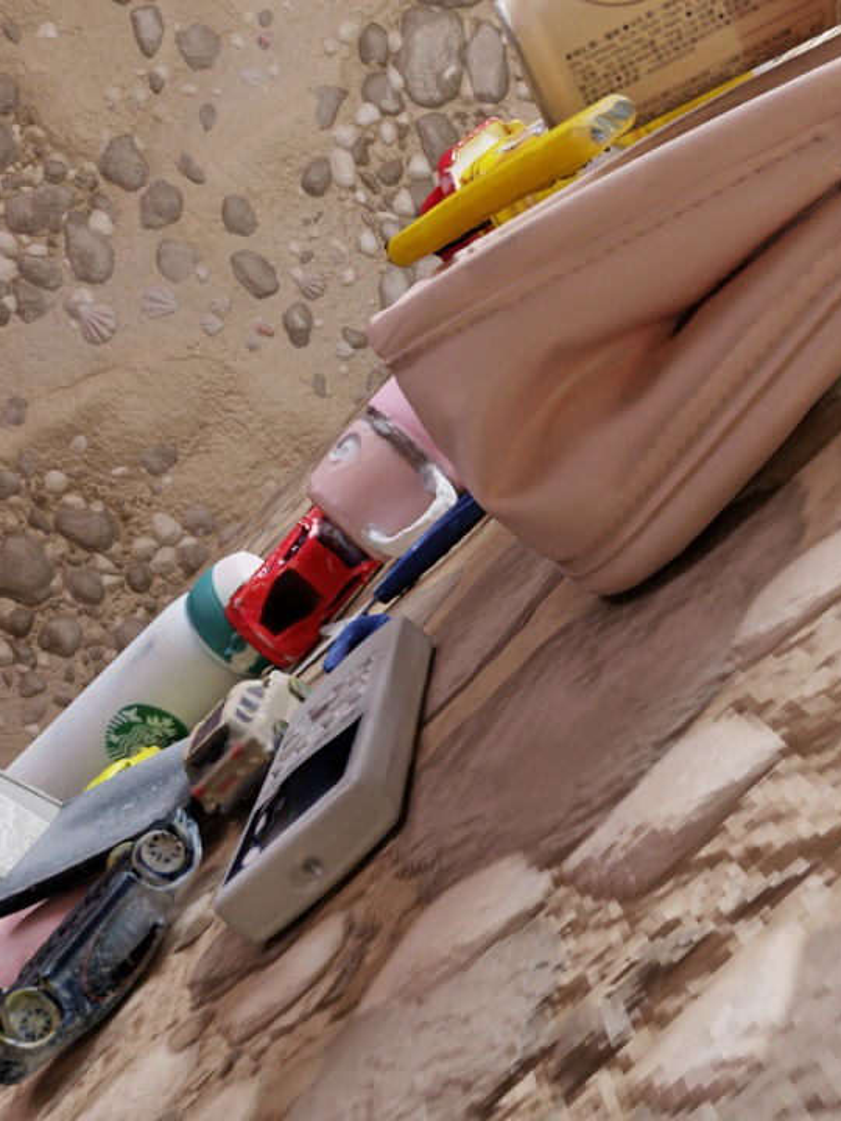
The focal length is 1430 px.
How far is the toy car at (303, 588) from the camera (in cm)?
73.3
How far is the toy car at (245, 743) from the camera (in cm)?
55.3
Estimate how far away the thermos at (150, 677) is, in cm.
80.4
